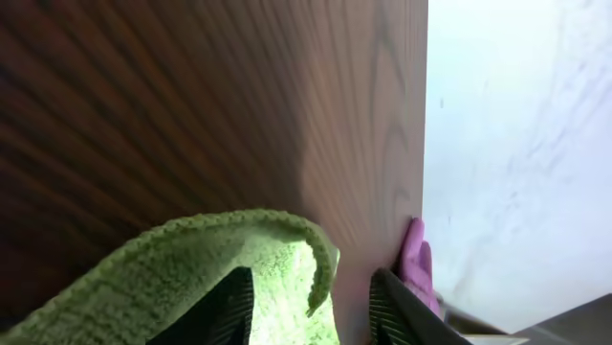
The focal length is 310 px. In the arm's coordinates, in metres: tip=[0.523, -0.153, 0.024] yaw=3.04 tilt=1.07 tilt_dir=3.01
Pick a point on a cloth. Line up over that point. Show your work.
Cloth: pixel (147, 283)
Spot straight below the gripper: (233, 250)
Offset right in the image: about -0.029 m
Offset up in the image: about 0.011 m (as if seen from straight overhead; perspective puts the point's pixel below the landing spot)
Image right, in the arm's axes = (cos(yaw), sin(yaw)) = (cos(3.04), sin(3.04)) = (-0.995, 0.101)
Image up, in the arm's axes = (-sin(yaw), cos(yaw)) = (-0.101, -0.995)
Move = offset right * image right + offset up * image up = -0.029 * (-0.995, 0.101) + 0.011 * (-0.101, -0.995) = (0.028, -0.014) m
Target = tip + move = (0.523, -0.153) + (0.028, -0.014) = (0.551, -0.167) m
Length of the move = sqrt(0.028^2 + (-0.014)^2) = 0.031 m
Already lined up (within 0.02 m)? 0.031 >= 0.02, so no
